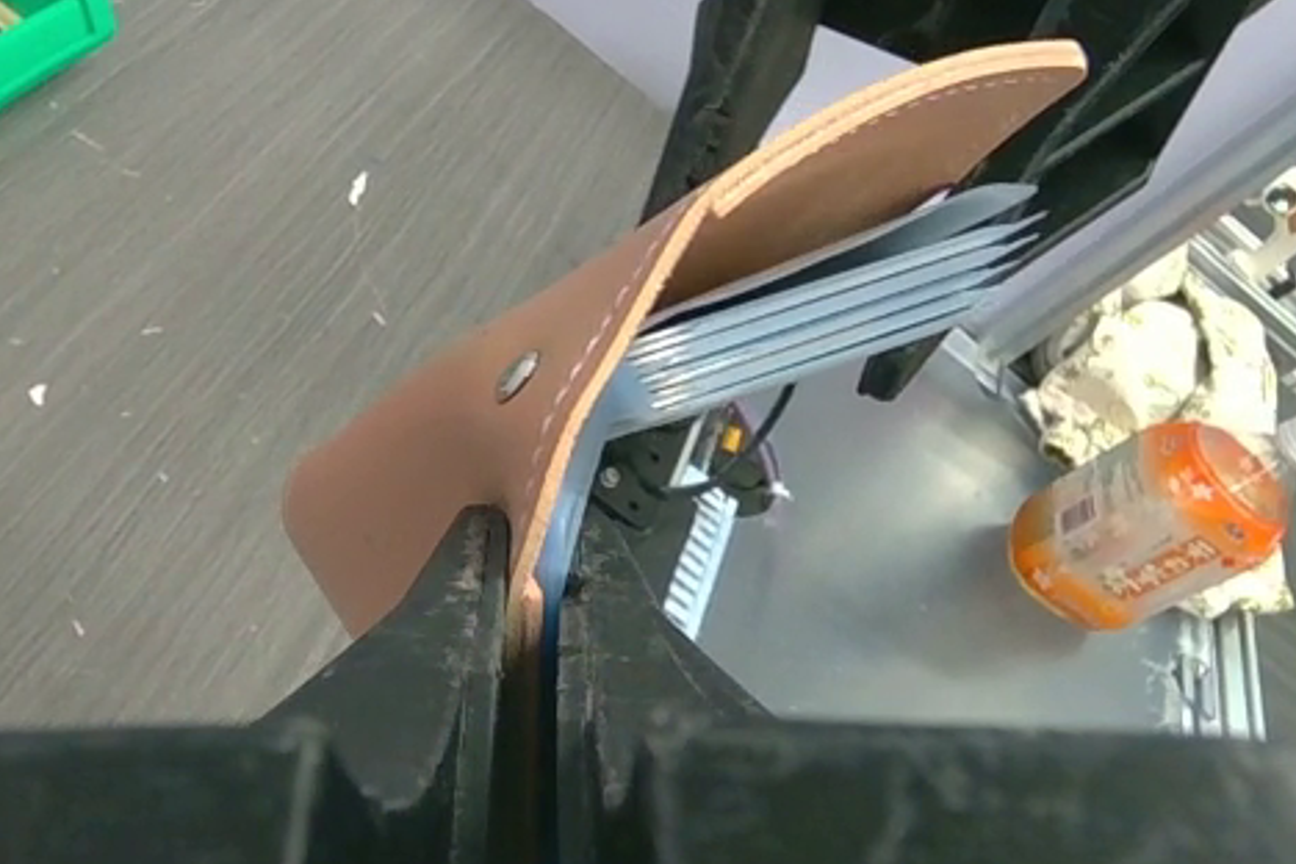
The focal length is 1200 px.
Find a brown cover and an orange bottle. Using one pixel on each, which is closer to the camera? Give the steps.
Brown cover: pixel (444, 450), depth ≈ 14.9 cm
Orange bottle: pixel (1161, 519), depth ≈ 73.0 cm
Depths: 14.9 < 73.0
Closer to the camera: brown cover
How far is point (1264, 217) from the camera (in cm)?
129.7
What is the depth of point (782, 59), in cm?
19.6
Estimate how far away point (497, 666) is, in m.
0.092
